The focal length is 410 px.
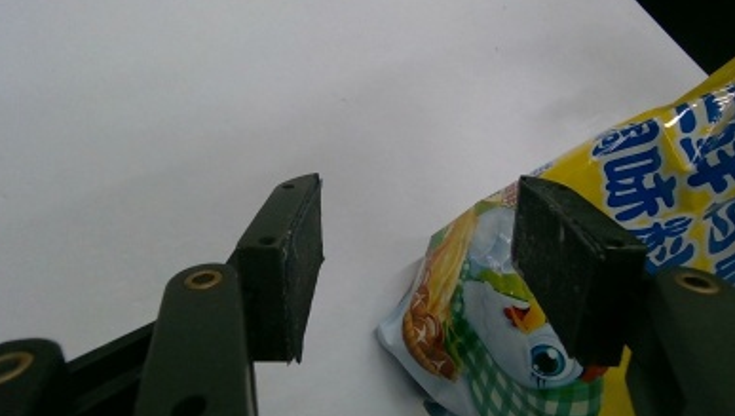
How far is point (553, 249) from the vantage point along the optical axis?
0.281 feet

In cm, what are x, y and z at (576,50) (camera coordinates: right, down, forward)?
(21.0, -15.9, 40.4)

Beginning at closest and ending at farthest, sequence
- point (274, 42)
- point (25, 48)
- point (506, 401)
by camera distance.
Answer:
point (506, 401) < point (25, 48) < point (274, 42)

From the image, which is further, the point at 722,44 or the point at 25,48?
the point at 722,44

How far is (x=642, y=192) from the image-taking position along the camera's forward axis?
129mm

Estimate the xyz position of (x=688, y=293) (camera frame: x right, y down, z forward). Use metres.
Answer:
(0.052, 0.014, 0.065)

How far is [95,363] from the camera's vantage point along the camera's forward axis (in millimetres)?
64

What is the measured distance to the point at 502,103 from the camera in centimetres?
31.8

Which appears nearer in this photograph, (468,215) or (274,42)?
(468,215)

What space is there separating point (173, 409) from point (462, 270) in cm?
12.6

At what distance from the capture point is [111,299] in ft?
0.529

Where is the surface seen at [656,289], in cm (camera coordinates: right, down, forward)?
(4.8, 1.4, 6.7)

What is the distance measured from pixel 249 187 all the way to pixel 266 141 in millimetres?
30

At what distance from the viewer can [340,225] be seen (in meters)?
0.215

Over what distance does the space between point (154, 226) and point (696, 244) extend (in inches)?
7.66

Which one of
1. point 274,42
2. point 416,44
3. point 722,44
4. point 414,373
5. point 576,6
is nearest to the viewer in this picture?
point 414,373

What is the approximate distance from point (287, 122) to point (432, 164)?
0.092 metres

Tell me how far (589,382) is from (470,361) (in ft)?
0.147

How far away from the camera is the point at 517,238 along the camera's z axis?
10.4 cm

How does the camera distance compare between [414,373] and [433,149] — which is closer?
[414,373]

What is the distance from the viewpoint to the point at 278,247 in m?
0.074

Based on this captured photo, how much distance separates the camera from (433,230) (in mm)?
237

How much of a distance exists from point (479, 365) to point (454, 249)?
4.5 centimetres
